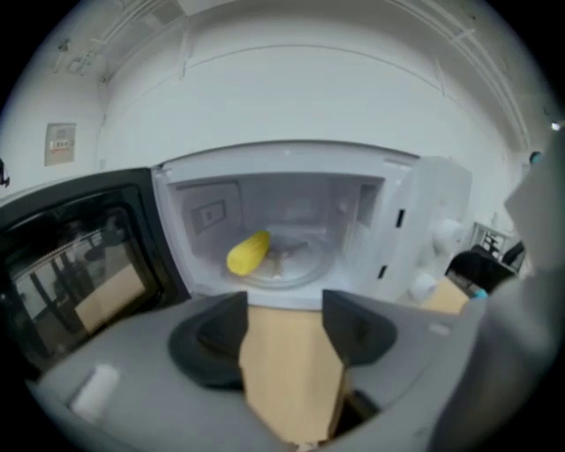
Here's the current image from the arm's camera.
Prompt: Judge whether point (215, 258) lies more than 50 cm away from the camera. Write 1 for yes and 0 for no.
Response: 0

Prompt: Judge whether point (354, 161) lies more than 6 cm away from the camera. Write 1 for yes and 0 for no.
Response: 1

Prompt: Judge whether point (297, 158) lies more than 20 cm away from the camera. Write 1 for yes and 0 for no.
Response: 0

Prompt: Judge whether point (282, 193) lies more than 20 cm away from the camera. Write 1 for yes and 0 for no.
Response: 1

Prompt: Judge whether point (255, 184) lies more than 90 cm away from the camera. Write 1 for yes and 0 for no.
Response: 0

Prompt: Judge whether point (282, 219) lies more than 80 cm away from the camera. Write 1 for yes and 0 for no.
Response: 0

